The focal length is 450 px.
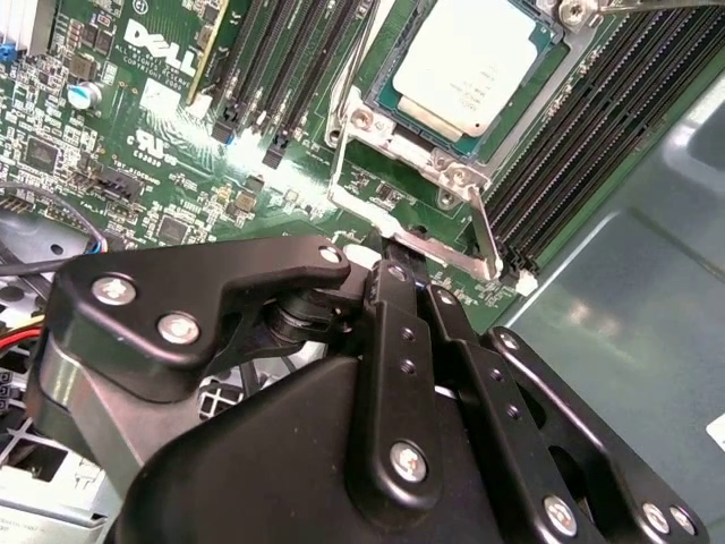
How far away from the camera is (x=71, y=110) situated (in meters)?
0.174

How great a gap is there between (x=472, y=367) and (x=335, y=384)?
32 millimetres

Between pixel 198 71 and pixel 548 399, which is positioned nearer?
pixel 548 399

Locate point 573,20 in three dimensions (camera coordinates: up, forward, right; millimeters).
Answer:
(88, 157, 75)

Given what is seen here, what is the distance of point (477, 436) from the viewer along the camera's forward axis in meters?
0.083

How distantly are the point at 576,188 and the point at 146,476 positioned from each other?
0.195 m

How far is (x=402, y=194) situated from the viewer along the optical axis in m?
0.197

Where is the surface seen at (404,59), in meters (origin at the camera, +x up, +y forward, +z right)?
(0.076, 0.162, 0.016)

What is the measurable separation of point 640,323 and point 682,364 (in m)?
0.023

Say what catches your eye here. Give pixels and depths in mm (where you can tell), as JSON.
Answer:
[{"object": "silver lever", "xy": [446, 249]}, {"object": "thin lever", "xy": [484, 232]}, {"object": "board", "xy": [148, 113], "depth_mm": 176}, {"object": "cpu cover", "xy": [398, 142], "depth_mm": 180}, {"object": "motherboard", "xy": [148, 149], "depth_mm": 183}]

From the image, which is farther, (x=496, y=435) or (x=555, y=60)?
(x=555, y=60)

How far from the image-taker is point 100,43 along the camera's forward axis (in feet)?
0.528

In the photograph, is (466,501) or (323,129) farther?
(323,129)

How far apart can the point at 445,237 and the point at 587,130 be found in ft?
0.239

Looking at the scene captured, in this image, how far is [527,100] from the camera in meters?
0.176

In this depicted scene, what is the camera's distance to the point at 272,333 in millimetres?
109

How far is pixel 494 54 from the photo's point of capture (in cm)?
16.1

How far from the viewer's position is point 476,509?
0.069m
